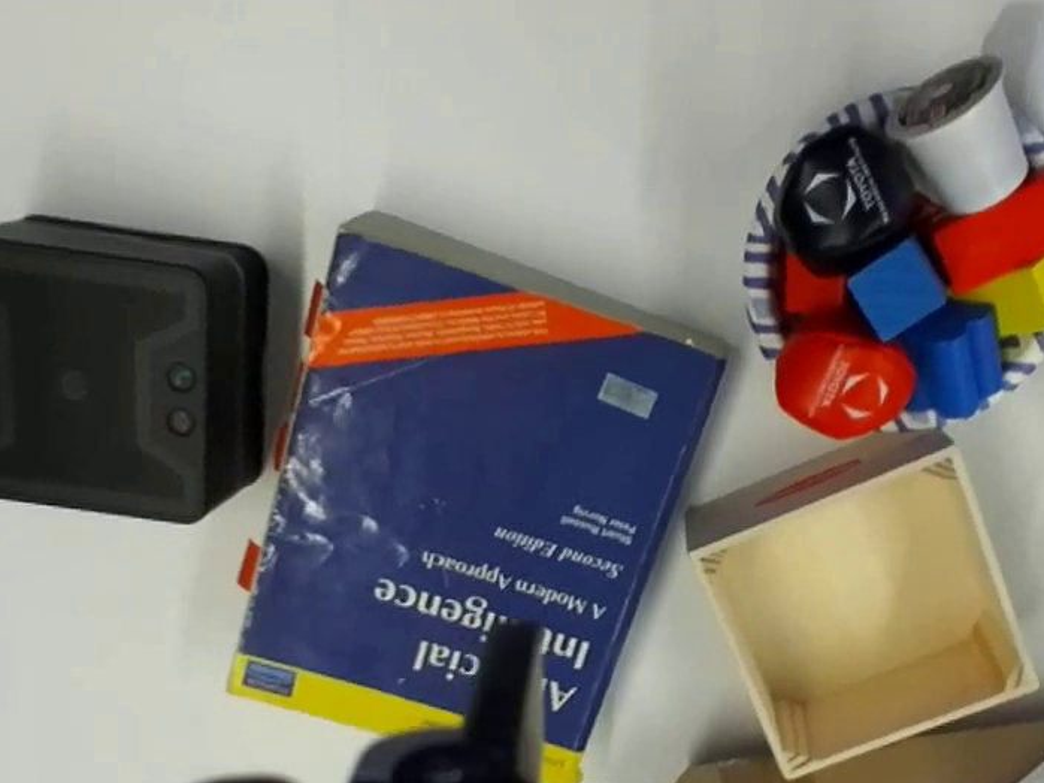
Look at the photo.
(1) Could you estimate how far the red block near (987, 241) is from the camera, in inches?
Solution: 18.4 inches
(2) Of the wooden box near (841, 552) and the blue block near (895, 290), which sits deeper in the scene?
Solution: The wooden box
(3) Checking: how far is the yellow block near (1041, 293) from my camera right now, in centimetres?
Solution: 46.9 centimetres
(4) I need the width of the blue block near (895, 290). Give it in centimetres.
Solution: 3.3 centimetres
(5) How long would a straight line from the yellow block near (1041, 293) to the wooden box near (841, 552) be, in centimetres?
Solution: 16.7 centimetres
